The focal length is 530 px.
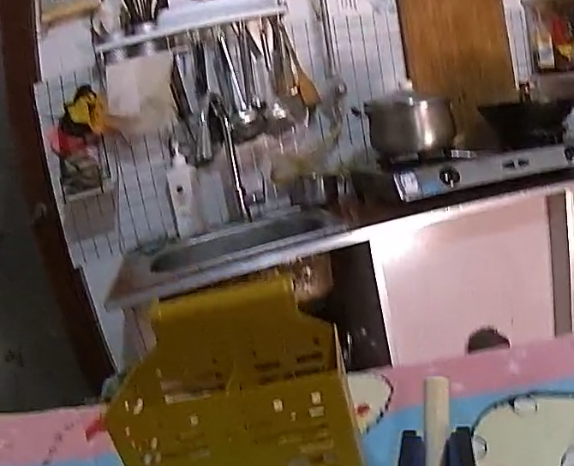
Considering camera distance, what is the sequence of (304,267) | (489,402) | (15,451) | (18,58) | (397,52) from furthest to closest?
(397,52) > (18,58) > (304,267) > (15,451) > (489,402)

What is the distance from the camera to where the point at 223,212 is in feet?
5.510

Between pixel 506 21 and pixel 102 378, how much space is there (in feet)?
6.359

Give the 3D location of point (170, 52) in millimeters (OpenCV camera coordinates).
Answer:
(-370, -534, 1496)

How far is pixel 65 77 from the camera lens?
153.7 centimetres

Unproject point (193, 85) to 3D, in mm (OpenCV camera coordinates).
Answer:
(-304, -451, 1574)

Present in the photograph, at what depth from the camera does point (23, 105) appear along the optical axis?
5.021ft

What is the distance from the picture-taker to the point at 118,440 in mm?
301

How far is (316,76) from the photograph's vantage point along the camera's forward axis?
166.5 centimetres

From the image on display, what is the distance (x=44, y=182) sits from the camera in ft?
5.196

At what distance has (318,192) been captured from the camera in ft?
5.334

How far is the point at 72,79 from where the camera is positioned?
60.63 inches

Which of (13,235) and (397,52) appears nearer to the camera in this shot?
(13,235)

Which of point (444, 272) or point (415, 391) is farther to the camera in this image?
point (444, 272)

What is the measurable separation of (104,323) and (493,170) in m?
1.298

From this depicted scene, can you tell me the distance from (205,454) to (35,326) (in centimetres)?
159.8

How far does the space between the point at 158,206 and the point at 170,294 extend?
0.604 m

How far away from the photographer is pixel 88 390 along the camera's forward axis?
5.621 ft

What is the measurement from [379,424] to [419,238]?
2.974ft

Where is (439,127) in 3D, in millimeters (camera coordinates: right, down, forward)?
(401, -295, 1382)

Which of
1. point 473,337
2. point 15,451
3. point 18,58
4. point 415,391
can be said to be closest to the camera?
point 415,391

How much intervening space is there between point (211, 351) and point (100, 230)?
138.8cm

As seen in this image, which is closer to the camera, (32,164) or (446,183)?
(446,183)
